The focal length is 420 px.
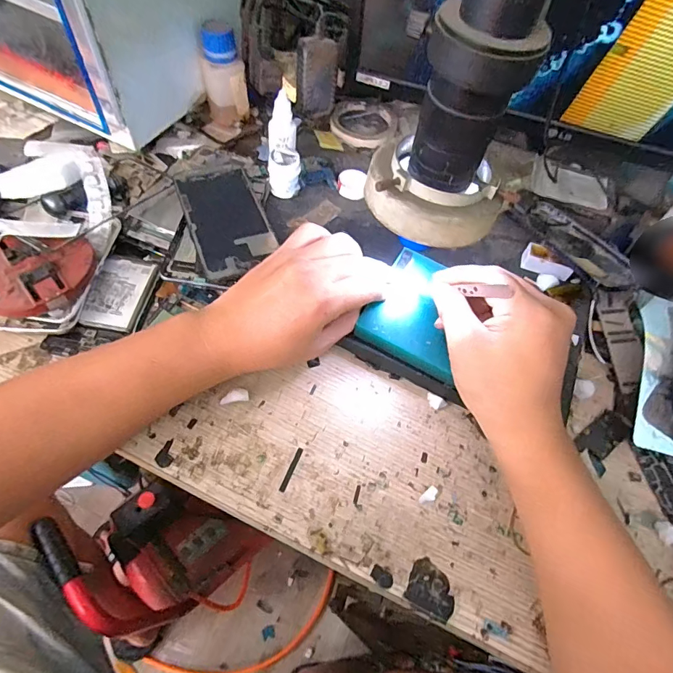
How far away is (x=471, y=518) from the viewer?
1.075 feet

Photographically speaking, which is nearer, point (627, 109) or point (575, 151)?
point (627, 109)

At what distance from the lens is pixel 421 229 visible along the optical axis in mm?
273

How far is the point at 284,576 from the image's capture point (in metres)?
0.935

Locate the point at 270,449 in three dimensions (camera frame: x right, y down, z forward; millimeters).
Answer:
(-53, 91, 340)

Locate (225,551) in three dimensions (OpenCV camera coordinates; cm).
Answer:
(-19.1, 36.9, 72.8)

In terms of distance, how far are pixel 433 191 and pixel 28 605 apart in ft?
1.918

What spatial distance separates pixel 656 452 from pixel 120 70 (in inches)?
23.70

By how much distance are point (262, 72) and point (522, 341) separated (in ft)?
1.381

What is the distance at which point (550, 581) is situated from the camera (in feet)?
0.867

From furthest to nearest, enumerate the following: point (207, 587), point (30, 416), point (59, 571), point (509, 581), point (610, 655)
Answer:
1. point (207, 587)
2. point (59, 571)
3. point (509, 581)
4. point (30, 416)
5. point (610, 655)

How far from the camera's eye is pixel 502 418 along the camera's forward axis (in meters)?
0.282

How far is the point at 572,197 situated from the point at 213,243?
422 mm

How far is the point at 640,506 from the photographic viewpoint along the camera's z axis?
0.343 meters

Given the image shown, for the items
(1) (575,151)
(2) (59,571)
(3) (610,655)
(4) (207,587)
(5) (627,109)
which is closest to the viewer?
(3) (610,655)

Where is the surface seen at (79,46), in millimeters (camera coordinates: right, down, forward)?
(-225, -255, 372)

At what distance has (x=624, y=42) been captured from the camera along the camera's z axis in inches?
15.15

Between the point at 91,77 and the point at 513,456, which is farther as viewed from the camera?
the point at 91,77

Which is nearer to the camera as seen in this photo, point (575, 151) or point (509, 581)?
point (509, 581)

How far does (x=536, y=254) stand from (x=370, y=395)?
23.5 cm

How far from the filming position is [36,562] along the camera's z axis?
1.597 ft

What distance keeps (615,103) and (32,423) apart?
0.586 metres

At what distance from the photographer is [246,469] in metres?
0.330
